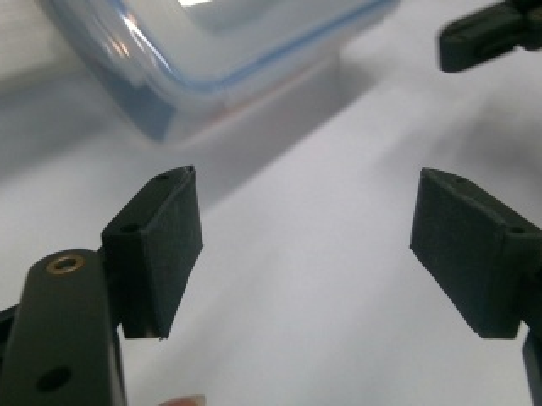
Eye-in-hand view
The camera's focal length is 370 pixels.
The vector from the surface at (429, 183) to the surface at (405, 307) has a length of one hundred ten millimetres.
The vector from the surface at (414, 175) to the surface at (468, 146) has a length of seventy millimetres.
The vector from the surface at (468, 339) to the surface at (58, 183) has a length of two hundred eighteen millimetres.
